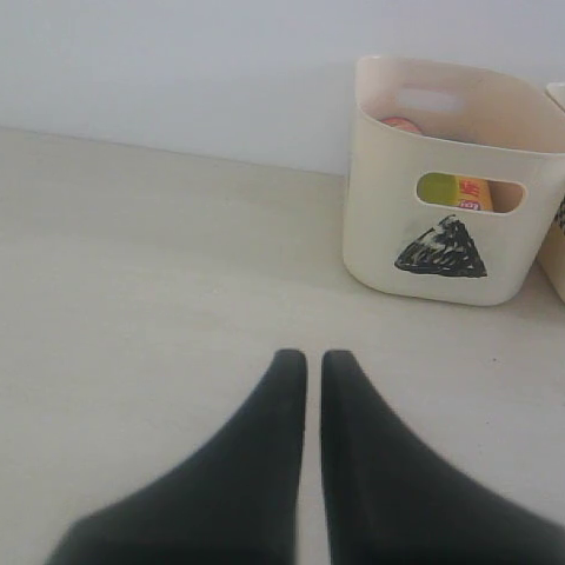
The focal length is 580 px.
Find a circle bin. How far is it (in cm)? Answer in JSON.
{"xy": [496, 130], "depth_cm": 60.2}
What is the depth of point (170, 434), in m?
0.334
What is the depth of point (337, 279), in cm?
49.2
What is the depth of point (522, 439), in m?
0.362
